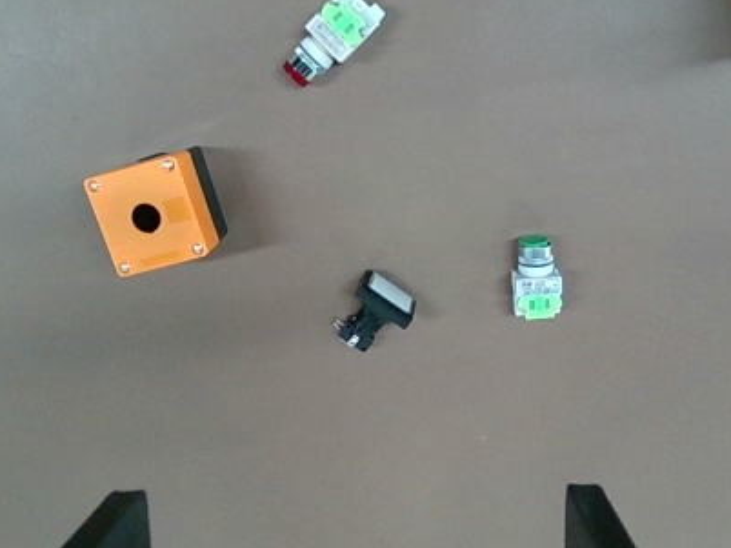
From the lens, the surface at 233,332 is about 0.62 m away.
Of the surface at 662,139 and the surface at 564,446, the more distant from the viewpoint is the surface at 564,446.
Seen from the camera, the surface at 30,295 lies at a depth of 0.62 m.
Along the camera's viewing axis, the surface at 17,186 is 0.59 m out.
